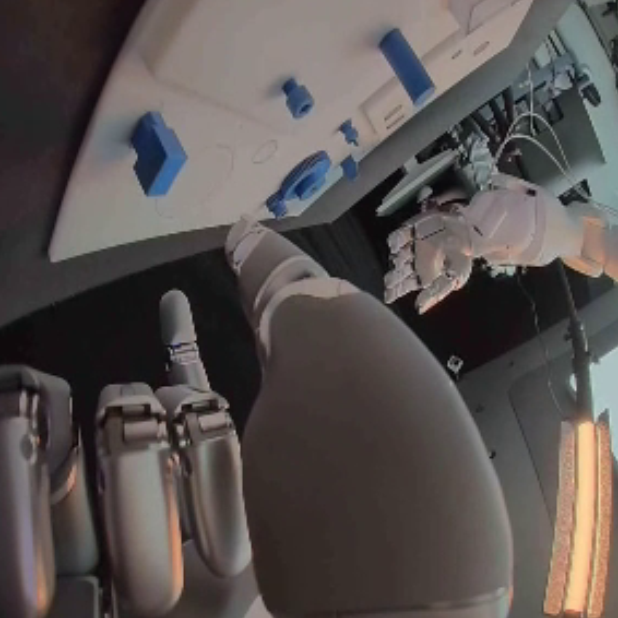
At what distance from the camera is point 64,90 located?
2.90 inches

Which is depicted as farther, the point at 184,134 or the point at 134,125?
the point at 184,134

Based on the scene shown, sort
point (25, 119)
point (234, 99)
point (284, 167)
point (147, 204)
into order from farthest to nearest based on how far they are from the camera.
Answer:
point (284, 167) → point (147, 204) → point (234, 99) → point (25, 119)

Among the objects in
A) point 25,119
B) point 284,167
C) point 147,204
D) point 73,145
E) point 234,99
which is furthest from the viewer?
point 284,167

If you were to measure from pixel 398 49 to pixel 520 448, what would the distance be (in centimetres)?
209.6

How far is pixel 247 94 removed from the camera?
12.8cm

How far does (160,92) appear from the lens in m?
0.10

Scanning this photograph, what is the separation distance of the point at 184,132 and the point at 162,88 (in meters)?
0.03

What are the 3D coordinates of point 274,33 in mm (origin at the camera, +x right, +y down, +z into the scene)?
(-11, -92, 104)

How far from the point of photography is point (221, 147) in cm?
17.2

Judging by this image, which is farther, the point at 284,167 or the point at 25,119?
the point at 284,167

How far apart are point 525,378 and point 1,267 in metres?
2.69

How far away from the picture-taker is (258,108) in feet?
0.47

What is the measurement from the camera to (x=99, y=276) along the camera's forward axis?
19.8 cm

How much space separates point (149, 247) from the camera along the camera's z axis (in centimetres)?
22.9

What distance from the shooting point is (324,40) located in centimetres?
12.7

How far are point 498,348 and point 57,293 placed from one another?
9.566ft

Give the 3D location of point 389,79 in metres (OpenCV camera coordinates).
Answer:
(0.077, -0.166, 0.238)

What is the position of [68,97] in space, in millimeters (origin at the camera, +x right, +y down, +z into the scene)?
(-86, -69, 77)

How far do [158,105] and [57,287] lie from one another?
0.14 meters

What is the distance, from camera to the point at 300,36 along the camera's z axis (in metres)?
0.11

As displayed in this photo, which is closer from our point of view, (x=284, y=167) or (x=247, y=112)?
(x=247, y=112)

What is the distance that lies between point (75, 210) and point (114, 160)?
0.104 feet
